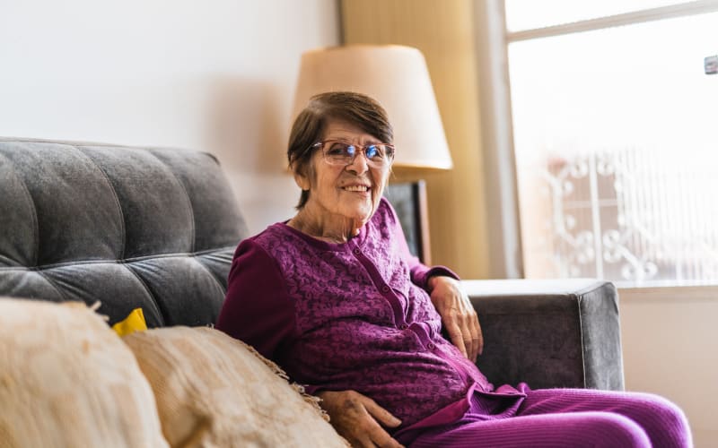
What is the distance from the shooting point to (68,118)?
188cm

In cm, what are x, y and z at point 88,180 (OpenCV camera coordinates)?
(-53, -8, 148)

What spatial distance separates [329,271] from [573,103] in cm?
175

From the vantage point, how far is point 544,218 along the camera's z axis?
2949 mm

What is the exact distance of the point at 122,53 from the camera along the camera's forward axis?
204 cm

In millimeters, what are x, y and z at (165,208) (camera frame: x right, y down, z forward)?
(-413, -34, 1622)

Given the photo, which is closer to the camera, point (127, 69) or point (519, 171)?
point (127, 69)

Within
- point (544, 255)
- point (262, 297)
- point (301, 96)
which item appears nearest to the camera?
point (262, 297)

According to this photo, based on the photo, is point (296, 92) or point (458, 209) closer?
point (296, 92)

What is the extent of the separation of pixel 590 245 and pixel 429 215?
631mm

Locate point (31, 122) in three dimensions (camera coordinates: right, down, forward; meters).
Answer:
(-0.77, -0.24, 1.79)

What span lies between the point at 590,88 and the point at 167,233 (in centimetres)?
184

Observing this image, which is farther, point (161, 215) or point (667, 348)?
point (667, 348)

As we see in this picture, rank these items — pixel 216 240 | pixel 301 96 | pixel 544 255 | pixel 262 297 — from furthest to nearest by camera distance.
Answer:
pixel 544 255 > pixel 301 96 > pixel 216 240 > pixel 262 297

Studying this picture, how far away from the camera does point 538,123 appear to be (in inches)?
116

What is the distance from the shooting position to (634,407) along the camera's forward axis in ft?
4.63

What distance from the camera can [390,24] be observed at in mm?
3121

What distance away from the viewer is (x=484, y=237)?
2.98 metres

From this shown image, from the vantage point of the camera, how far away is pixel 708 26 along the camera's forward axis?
8.61 feet

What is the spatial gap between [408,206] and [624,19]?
3.43 ft

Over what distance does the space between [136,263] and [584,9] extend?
6.68 feet

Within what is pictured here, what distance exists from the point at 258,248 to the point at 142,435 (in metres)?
0.58

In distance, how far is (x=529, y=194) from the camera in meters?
2.97
